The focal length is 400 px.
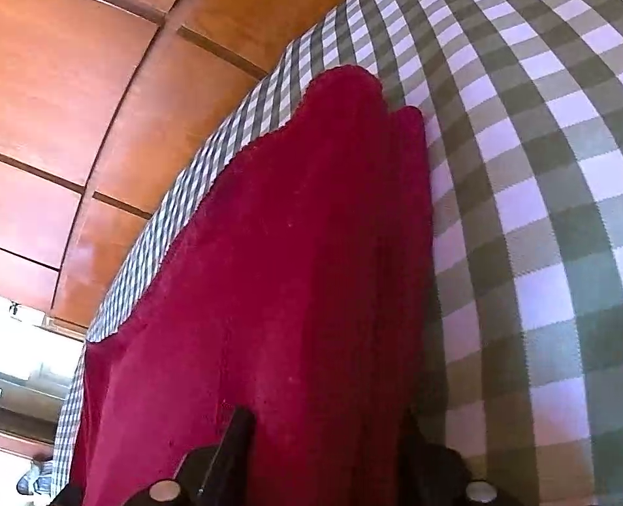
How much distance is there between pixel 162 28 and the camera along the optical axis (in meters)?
0.424

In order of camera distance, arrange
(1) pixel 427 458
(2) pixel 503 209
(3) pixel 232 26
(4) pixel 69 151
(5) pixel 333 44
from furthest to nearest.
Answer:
(4) pixel 69 151 > (3) pixel 232 26 > (5) pixel 333 44 > (2) pixel 503 209 > (1) pixel 427 458

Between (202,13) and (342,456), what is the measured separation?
0.484m

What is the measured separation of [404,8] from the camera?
0.746 ft

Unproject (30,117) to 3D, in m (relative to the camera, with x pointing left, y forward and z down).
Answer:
(0.471, 0.538, -0.254)

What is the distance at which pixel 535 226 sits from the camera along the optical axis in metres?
0.100

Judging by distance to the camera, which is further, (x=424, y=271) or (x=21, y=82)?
(x=21, y=82)

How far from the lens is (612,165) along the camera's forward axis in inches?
3.32

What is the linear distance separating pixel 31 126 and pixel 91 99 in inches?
6.08

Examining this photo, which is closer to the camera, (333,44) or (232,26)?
(333,44)

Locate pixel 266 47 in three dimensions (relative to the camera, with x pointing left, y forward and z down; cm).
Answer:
(5.5, 44.9, -25.4)

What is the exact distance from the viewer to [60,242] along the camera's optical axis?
2.658ft

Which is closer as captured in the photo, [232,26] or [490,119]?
[490,119]

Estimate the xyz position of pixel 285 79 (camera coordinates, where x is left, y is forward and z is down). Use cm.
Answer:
(2.4, 34.9, -16.1)

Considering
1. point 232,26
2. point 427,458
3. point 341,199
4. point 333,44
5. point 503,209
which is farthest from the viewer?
point 232,26

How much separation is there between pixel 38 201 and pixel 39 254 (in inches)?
7.57

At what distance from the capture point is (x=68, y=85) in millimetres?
492

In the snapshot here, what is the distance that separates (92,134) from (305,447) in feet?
2.170

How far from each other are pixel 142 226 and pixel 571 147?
0.799 meters

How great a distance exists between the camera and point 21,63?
0.440m

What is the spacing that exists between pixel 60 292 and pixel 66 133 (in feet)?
1.827

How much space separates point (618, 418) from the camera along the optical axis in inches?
2.42

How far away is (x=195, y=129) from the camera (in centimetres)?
57.3
